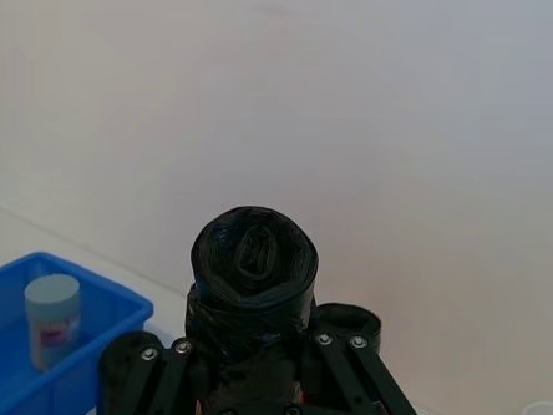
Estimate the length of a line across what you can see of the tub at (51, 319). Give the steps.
True size ≈ 4.6 cm
Edge pixels: (27, 323), (79, 320)
Size in pixels = √((79 - 27)² + (323 - 320)²) = 52 px
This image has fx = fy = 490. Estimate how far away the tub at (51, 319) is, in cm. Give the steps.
Depth = focal length · true size / size in pixels = 490 · 4.6 / 52 = 43.3 cm
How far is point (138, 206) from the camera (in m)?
0.622
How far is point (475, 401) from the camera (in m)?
0.436
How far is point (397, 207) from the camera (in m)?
0.436
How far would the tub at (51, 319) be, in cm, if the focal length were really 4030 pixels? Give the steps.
Depth = focal length · true size / size in pixels = 4030 · 4.6 / 52 = 356.5 cm
